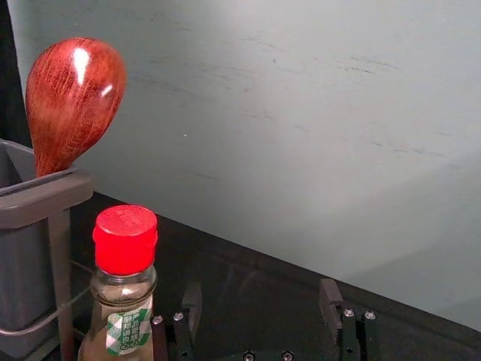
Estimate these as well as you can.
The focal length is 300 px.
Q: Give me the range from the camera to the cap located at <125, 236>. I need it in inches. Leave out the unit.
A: 5.3
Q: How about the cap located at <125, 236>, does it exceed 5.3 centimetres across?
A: no
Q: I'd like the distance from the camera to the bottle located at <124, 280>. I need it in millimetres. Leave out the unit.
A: 146
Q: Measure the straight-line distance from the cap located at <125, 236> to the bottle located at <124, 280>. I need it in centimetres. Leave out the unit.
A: 2.7
